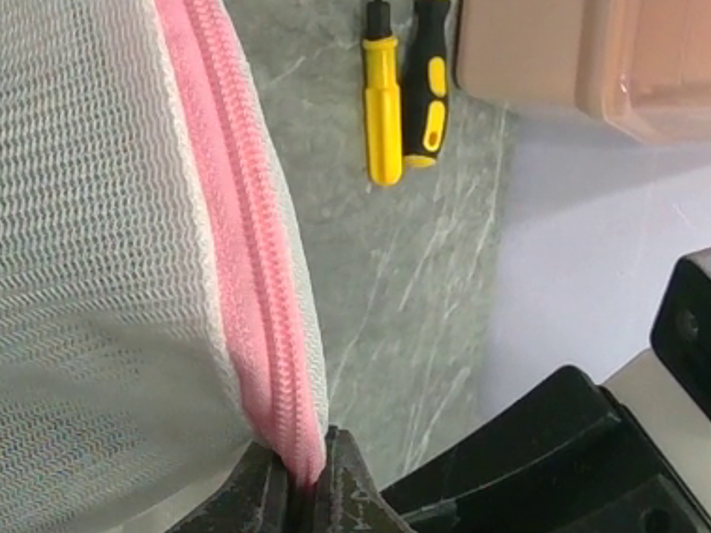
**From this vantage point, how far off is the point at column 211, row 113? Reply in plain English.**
From the lens, the point at column 211, row 113 is about 4.5 inches away.

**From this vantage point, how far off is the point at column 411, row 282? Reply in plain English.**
From the lens, the point at column 411, row 282 is about 21.8 inches away.

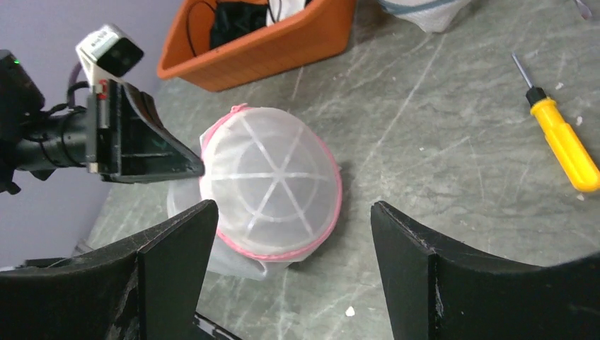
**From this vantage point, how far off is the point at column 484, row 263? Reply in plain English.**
From the lens, the point at column 484, row 263 is about 2.8 inches away.

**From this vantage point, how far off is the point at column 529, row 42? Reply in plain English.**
From the lens, the point at column 529, row 42 is about 12.0 inches away.

